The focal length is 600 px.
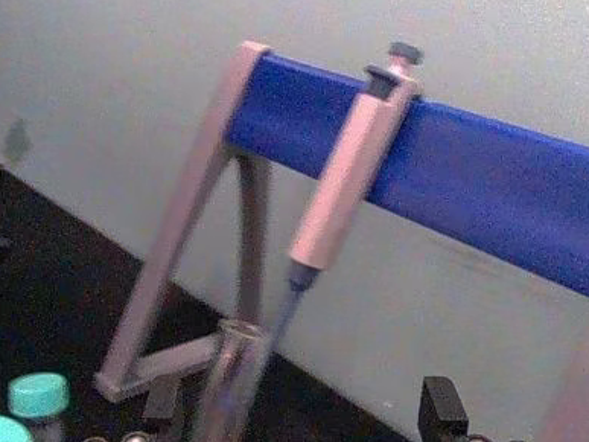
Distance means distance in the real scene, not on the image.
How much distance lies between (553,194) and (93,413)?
33.9cm

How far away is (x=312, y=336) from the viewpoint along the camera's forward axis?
552mm

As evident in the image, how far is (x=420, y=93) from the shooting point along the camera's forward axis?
35.4 cm

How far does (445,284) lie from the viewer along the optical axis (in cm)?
47.3

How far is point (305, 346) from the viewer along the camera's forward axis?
557 mm

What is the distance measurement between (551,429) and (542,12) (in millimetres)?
273

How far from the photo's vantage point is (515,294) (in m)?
0.443

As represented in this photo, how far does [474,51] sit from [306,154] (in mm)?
156

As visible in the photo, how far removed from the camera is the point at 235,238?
1.993ft

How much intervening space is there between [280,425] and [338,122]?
0.798 feet

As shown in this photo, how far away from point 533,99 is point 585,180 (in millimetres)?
140

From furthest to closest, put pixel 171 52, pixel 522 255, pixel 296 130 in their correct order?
pixel 171 52 → pixel 296 130 → pixel 522 255

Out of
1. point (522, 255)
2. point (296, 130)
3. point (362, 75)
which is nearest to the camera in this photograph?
point (522, 255)

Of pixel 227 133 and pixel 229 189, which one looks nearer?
pixel 227 133

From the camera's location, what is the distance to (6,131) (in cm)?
85.1

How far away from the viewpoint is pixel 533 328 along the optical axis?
0.437 m

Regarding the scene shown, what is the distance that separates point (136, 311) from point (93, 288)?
0.180 meters

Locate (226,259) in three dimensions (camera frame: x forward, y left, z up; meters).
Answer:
(0.616, 0.071, -0.040)

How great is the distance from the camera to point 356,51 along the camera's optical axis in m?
0.497

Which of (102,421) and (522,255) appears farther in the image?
(102,421)

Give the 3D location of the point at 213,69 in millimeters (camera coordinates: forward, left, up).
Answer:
(597, 81, 153)

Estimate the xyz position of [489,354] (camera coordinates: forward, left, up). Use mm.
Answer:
(458, -146, -100)

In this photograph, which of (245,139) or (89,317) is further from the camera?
(89,317)
